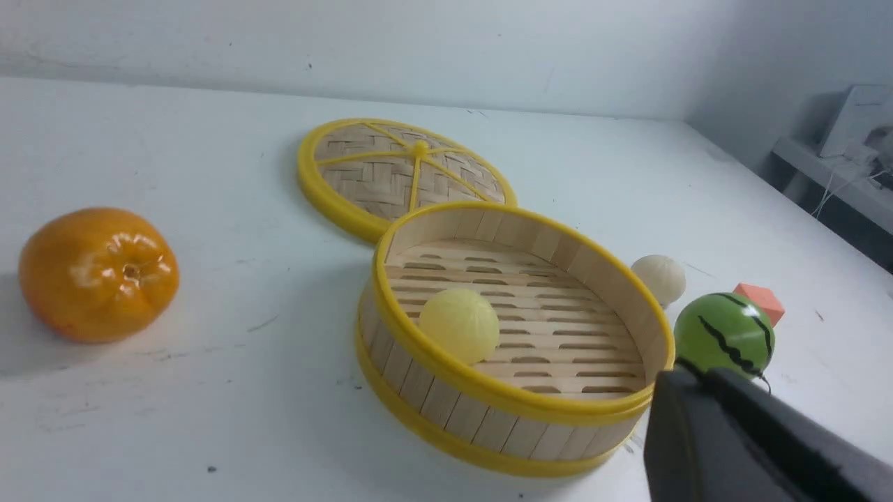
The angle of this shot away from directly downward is 57°.
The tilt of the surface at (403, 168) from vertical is 79°.
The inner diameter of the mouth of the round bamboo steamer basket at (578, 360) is 205 mm.
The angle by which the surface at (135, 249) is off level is 46°.
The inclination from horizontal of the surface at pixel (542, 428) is 86°.
